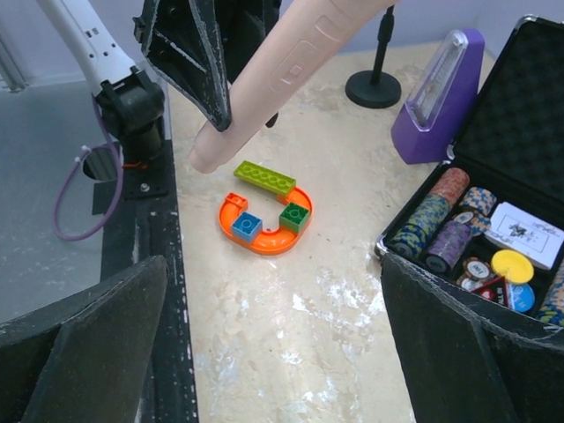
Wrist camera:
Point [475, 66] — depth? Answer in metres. 0.532 metres
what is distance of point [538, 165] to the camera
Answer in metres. 0.546 metres
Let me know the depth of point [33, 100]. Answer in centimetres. 74.4 centimetres
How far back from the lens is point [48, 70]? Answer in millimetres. 777 millimetres
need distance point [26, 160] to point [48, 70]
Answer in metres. 0.250 metres
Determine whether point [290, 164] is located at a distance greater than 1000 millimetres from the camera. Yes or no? no
